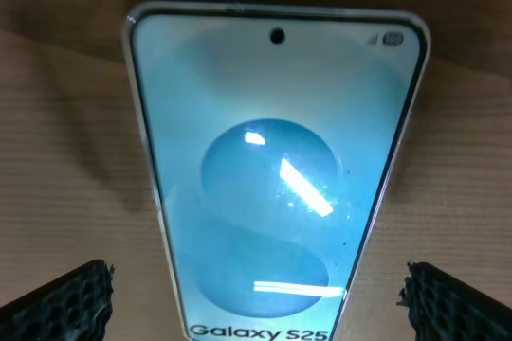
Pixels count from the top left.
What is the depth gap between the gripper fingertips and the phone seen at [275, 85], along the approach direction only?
Around 10 mm to go.

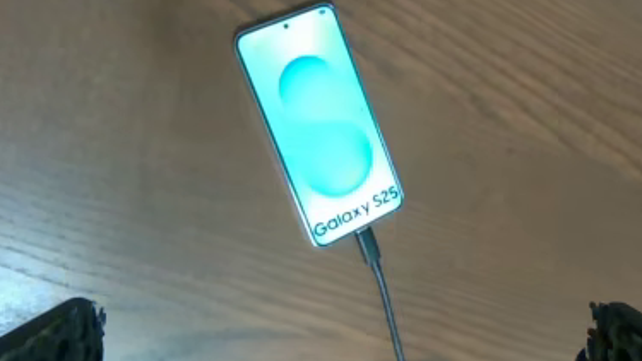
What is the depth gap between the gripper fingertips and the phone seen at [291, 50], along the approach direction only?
Around 265 mm to go.

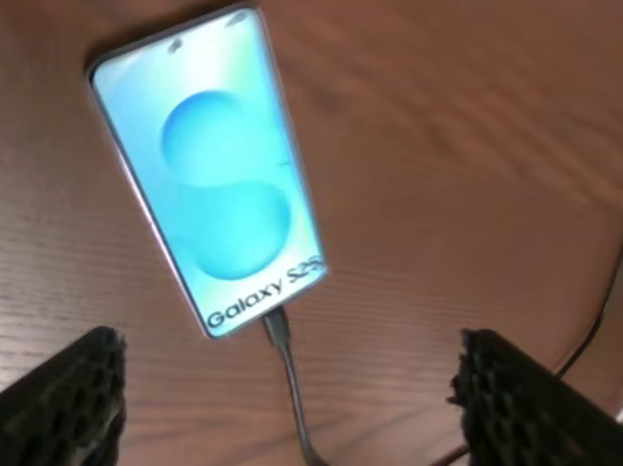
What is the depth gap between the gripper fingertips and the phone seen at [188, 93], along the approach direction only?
Around 131 mm to go.

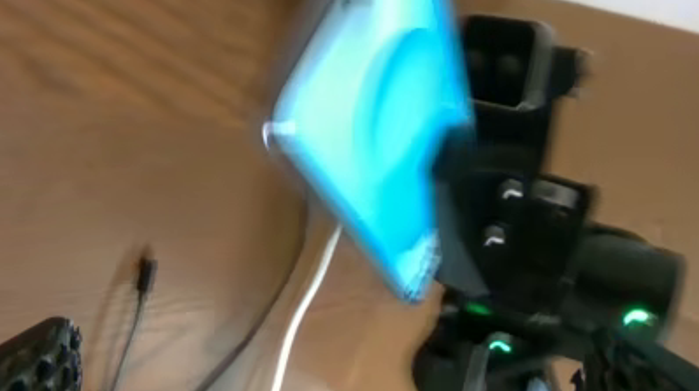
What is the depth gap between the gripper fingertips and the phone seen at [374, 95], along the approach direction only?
Around 54 mm to go.

